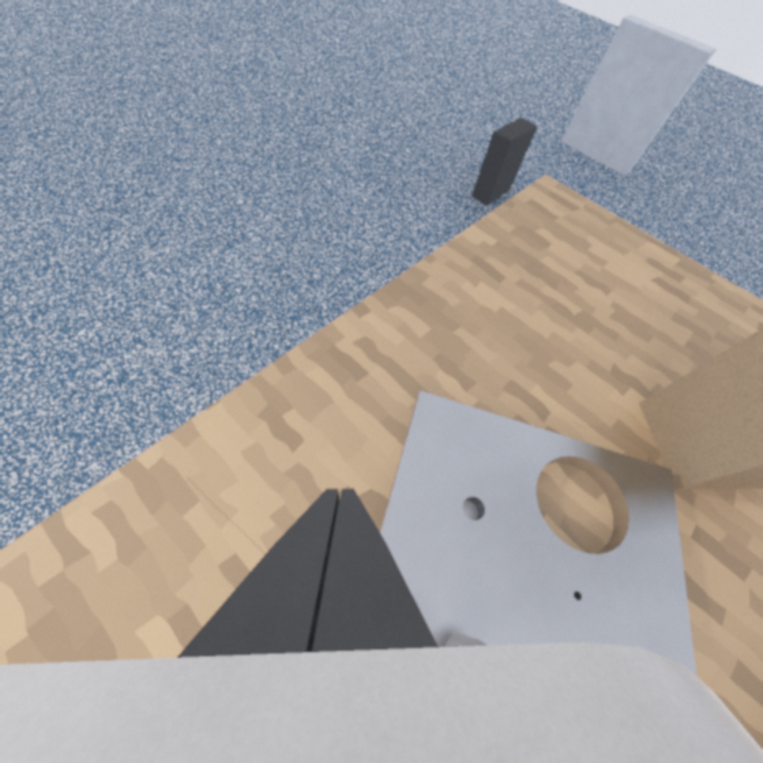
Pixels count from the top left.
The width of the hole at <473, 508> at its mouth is 1.2 cm.
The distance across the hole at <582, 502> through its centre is 5.1 cm.
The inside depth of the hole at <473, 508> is 1.1 cm.
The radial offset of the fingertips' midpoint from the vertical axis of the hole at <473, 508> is 7.0 cm.
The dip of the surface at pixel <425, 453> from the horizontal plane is 0°.
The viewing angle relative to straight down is 30°.
